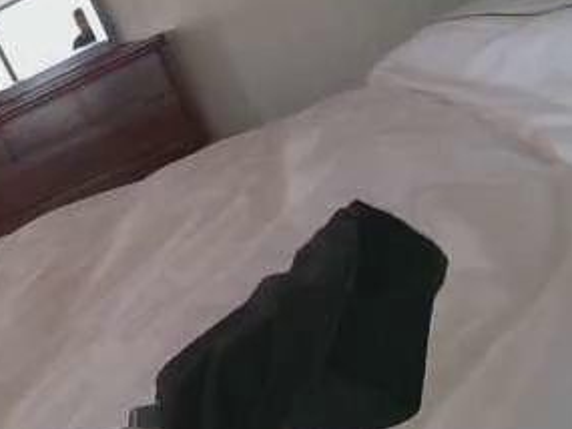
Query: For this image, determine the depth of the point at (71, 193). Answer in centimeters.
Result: 309.8 centimeters from the camera.
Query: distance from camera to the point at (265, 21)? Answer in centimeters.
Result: I'd say 347.8 centimeters.
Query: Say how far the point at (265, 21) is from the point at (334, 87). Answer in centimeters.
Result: Best guess: 41.6 centimeters.
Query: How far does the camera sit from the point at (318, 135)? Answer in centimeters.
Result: Roughly 115.3 centimeters from the viewpoint.
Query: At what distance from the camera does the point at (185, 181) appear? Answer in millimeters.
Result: That's 1319 millimeters.
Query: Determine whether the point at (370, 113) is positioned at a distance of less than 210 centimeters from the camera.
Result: Yes.
